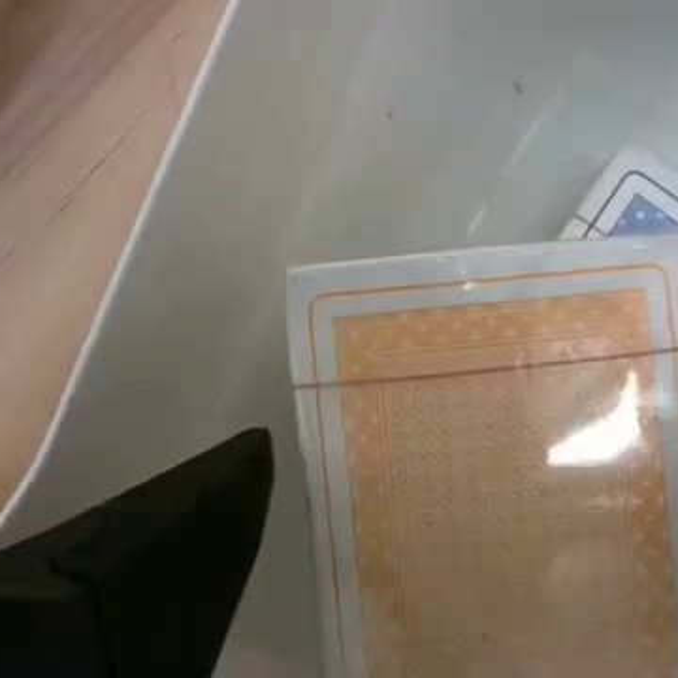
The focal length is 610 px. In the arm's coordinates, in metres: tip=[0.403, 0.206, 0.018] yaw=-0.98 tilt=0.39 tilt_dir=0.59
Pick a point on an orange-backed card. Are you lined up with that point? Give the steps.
Orange-backed card: at (500, 469)
Going straight down, the gripper lands at: (483, 451)
Gap right in the picture: about 0.001 m
Gap up in the picture: about -0.001 m
Picture right, in the arm's axes = (cos(yaw), sin(yaw)) = (cos(-0.98), sin(-0.98)) = (0.557, -0.830)
Picture up, in the arm's axes = (-sin(yaw), cos(yaw)) = (0.830, 0.557)
Move = gap right * picture right + gap up * picture up = 0.001 * (0.557, -0.830) + (-0.001) * (0.830, 0.557) = (0.000, -0.001) m
Goal = tip + move = (0.403, 0.206) + (0.000, -0.001) = (0.403, 0.205) m
Distance to move = sqrt(0.000^2 + (-0.001)^2) = 0.001 m
Lined up (within 0.02 m)? 0.001 < 0.02, so yes
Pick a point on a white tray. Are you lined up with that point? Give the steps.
White tray: at (253, 245)
Going straight down, the gripper lands at: (483, 451)
Gap right in the picture: about -0.048 m
Gap up in the picture: about 0.042 m
Picture right, in the arm's axes = (cos(yaw), sin(yaw)) = (cos(-0.98), sin(-0.98)) = (0.557, -0.830)
Picture up, in the arm's axes = (-sin(yaw), cos(yaw)) = (0.830, 0.557)
Move = gap right * picture right + gap up * picture up = -0.048 * (0.557, -0.830) + 0.042 * (0.830, 0.557) = (0.008, 0.063) m
Goal = tip + move = (0.403, 0.206) + (0.008, 0.063) = (0.411, 0.269) m
Distance to move = sqrt(0.008^2 + 0.063^2) = 0.064 m
Lined up (within 0.02 m)? 0.064 >= 0.02, so no
